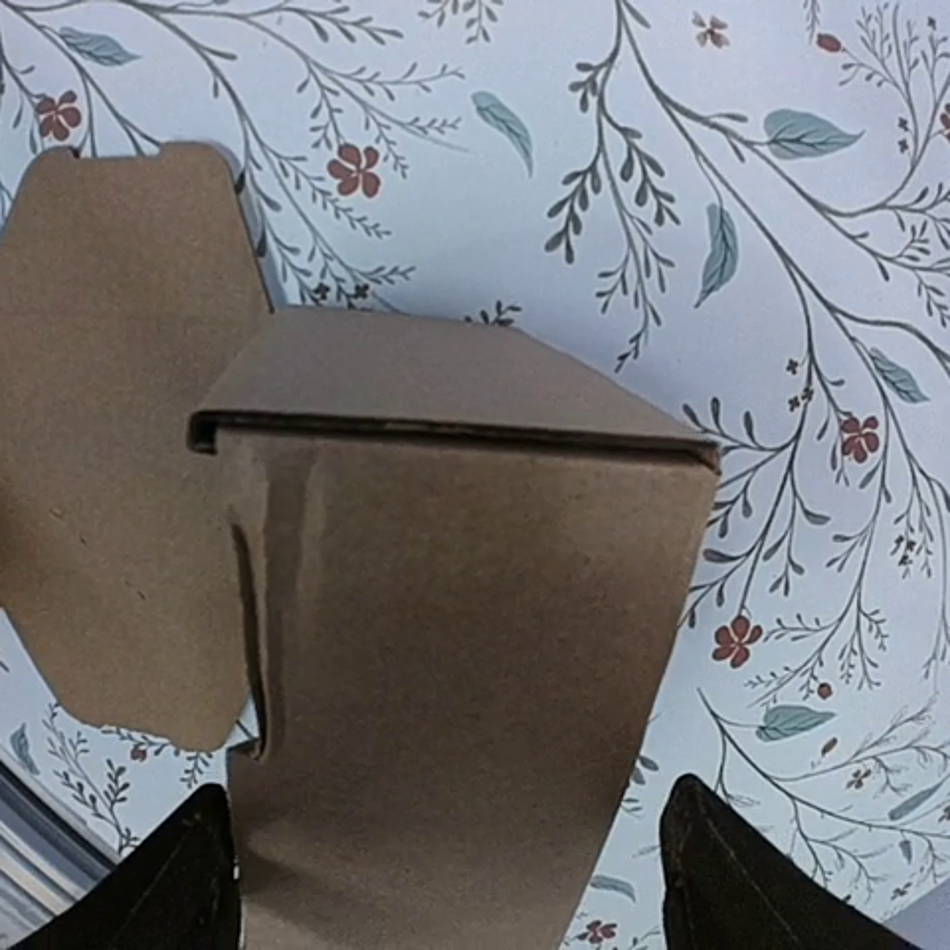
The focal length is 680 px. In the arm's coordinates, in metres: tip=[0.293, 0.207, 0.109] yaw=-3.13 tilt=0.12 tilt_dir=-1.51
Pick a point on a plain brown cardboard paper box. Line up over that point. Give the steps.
Plain brown cardboard paper box: at (444, 525)
Going straight down, the gripper lands at: (448, 820)
Gap right in the image ~ 0.001 m
Gap up in the image ~ 0.051 m
Image right, in the arm's axes = (cos(yaw), sin(yaw)) = (cos(-3.13), sin(-3.13)) = (-1.000, -0.012)
Image up, in the arm's axes = (-sin(yaw), cos(yaw)) = (0.012, -1.000)
Move = gap right * image right + gap up * image up = 0.001 * (-1.000, -0.012) + 0.051 * (0.012, -1.000) = (0.000, -0.051) m
Goal = tip + move = (0.293, 0.207) + (0.000, -0.051) = (0.293, 0.156) m
Length of the move = sqrt(0.000**2 + (-0.051)**2) = 0.051 m
Lined up to begin with (within 0.02 m)? 0.051 >= 0.02, so no
